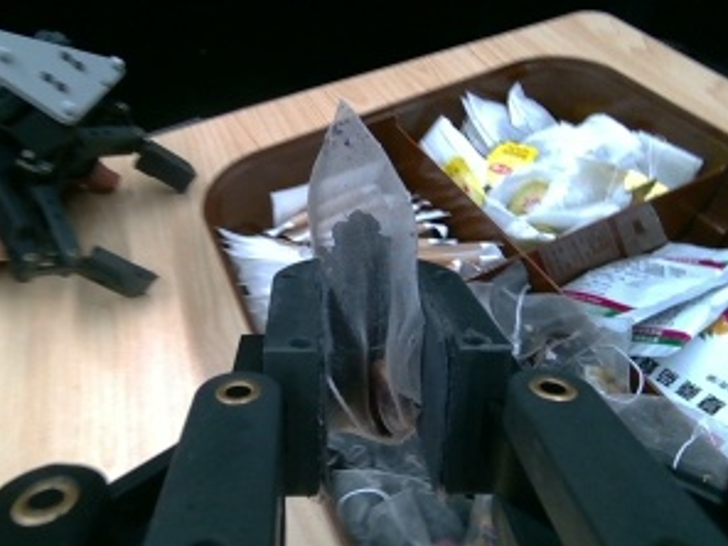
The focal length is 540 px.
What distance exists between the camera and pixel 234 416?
63 millimetres

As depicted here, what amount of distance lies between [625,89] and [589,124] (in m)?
0.029

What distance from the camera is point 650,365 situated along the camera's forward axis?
233 mm

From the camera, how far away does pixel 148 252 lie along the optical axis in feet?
1.110

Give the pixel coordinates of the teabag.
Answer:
(362, 234)

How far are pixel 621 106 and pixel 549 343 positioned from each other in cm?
18.2

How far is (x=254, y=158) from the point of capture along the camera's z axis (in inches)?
11.44

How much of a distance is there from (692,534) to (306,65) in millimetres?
1073

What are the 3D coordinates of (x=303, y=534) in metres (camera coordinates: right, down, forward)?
(-0.026, 0.111, 0.225)

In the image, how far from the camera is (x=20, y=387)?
277 millimetres

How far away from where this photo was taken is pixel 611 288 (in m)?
0.258

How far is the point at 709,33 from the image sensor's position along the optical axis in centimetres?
138.6

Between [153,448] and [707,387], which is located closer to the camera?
[707,387]

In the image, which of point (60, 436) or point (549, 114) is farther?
point (549, 114)

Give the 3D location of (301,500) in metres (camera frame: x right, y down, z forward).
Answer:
(-0.028, 0.100, 0.234)

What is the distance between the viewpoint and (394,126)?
319 mm

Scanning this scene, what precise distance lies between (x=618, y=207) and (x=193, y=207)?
0.260 metres

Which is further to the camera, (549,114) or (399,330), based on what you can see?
(549,114)
